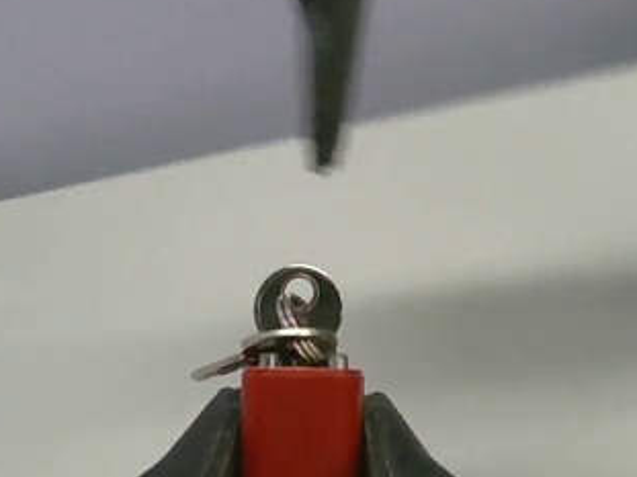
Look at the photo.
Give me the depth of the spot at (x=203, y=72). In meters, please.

0.677 meters

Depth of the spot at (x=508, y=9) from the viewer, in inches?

24.4 inches

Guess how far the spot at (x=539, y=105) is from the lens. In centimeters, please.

58.6 centimeters

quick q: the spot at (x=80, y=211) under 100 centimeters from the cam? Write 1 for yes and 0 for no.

1

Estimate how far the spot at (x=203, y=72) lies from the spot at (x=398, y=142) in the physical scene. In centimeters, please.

18.5 centimeters

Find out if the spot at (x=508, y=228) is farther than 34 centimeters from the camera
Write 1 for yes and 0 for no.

1

